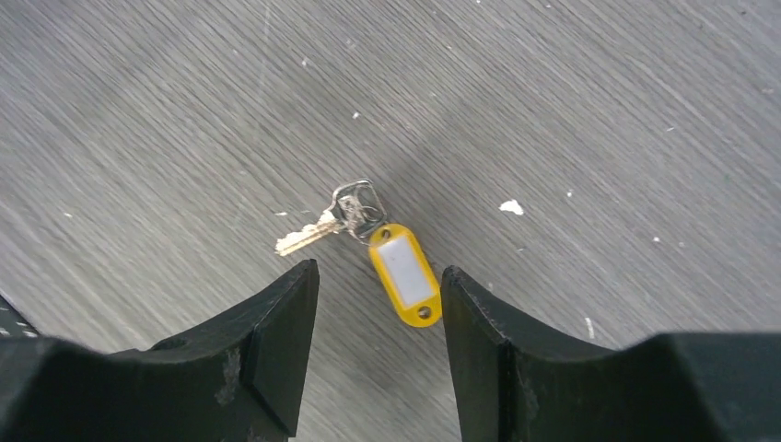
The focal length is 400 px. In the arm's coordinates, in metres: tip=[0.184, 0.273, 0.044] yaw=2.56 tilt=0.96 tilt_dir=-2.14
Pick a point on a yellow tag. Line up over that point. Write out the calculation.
Yellow tag: pixel (402, 267)
Spot straight below the gripper: (380, 272)
Gap right in the picture: about 0.011 m
Gap up in the picture: about 0.002 m
Picture right, in the arm's axes = (cos(yaw), sin(yaw)) = (cos(2.56), sin(2.56)) = (-0.836, 0.549)
Picture up, in the arm's axes = (-sin(yaw), cos(yaw)) = (-0.549, -0.836)
Move = gap right * picture right + gap up * picture up = 0.011 * (-0.836, 0.549) + 0.002 * (-0.549, -0.836) = (-0.010, 0.004) m
Target = tip + move = (0.184, 0.273) + (-0.010, 0.004) = (0.174, 0.277) m
Distance to move = sqrt((-0.010)^2 + 0.004^2) = 0.011 m
Lined up before the move (within 0.02 m)? 0.011 < 0.02, so yes
